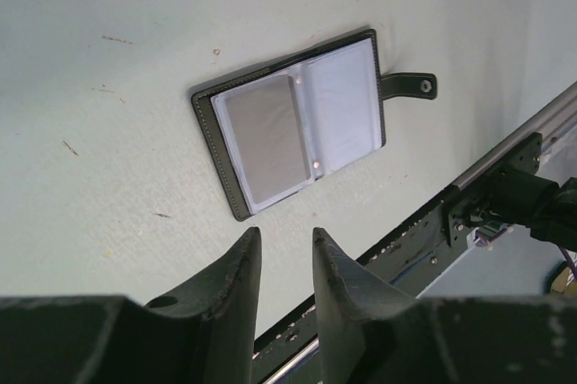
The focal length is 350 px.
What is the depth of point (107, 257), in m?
0.231
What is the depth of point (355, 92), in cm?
27.9
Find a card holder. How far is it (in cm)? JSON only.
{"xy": [291, 120], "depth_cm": 25.7}
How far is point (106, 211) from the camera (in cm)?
21.9
